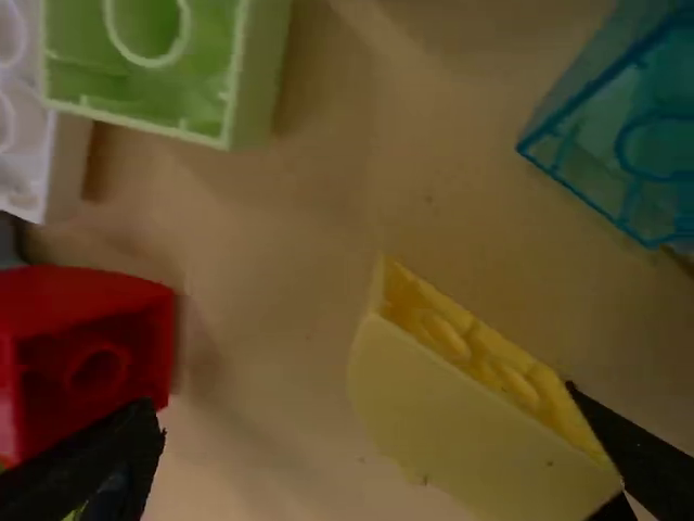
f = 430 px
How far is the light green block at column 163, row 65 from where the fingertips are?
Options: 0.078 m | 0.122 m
0.078 m
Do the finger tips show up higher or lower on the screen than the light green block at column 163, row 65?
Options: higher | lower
lower
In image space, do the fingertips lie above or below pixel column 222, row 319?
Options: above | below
below
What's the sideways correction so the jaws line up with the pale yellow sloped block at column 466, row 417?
0.017 m right
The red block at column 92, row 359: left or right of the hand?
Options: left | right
left
